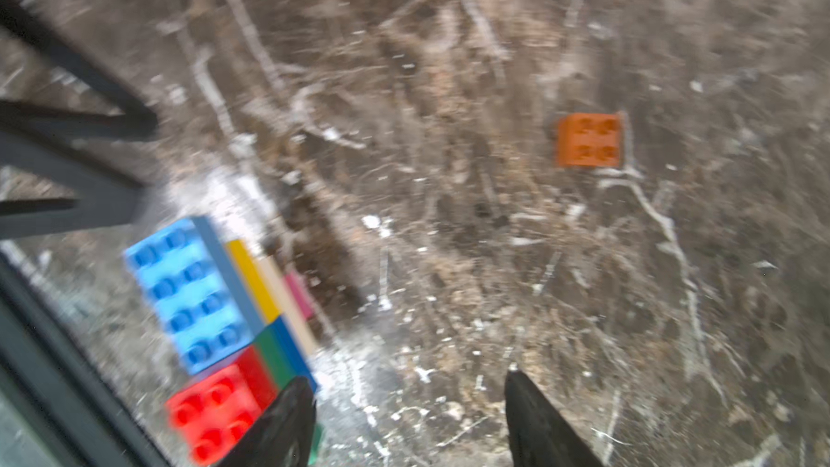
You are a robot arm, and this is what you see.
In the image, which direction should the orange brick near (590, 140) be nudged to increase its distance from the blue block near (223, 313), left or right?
right
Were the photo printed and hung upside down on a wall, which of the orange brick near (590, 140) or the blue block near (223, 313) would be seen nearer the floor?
the orange brick
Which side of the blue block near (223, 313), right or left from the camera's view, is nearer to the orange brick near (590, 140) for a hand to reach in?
right
